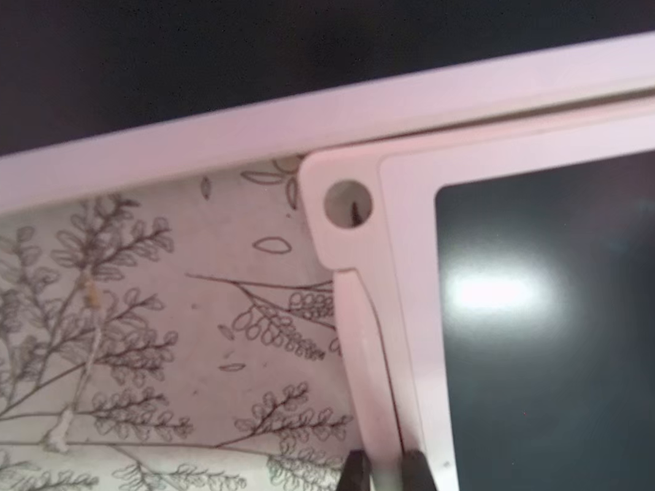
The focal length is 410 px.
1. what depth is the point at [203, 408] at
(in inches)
roughly 3.7 inches
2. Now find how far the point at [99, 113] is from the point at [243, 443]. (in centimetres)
roughly 6.8 centimetres
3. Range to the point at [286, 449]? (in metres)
roughly 0.098 metres
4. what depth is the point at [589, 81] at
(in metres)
roughly 0.058 metres
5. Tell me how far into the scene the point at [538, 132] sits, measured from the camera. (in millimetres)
roughly 62 millimetres
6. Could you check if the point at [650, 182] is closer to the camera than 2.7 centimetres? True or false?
false
